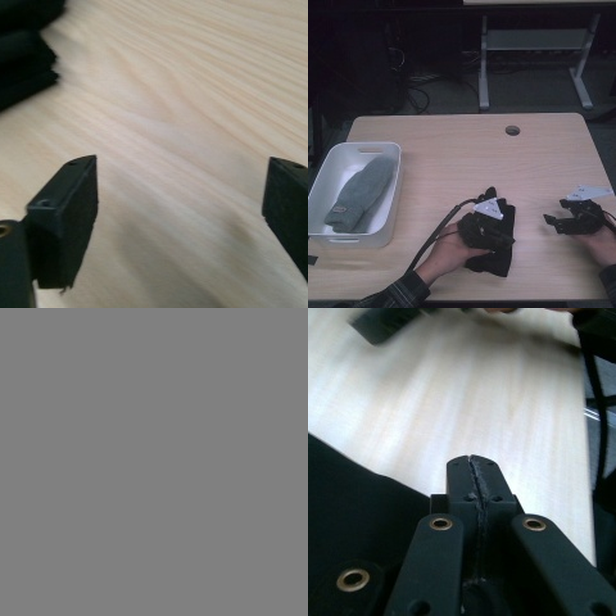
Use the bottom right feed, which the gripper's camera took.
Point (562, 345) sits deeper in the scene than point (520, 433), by 8.4 cm.
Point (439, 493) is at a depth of 16.5 cm.
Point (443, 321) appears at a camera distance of 25.0 cm.
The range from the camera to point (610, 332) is 26.8 cm.
